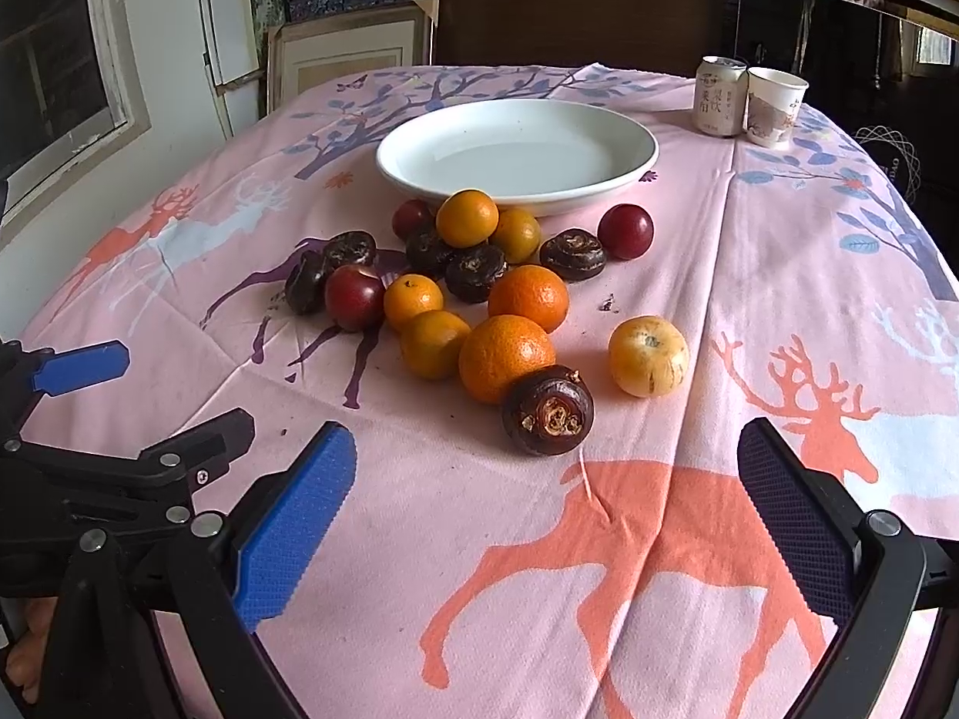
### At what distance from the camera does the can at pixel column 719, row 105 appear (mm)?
498 millimetres

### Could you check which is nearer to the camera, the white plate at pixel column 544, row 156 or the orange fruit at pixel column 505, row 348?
the orange fruit

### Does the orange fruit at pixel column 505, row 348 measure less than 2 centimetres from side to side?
no

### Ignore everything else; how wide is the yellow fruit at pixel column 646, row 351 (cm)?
4.0 centimetres

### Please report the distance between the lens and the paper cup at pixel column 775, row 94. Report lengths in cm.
45.1 centimetres

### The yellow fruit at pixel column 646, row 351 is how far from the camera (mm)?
227 millimetres

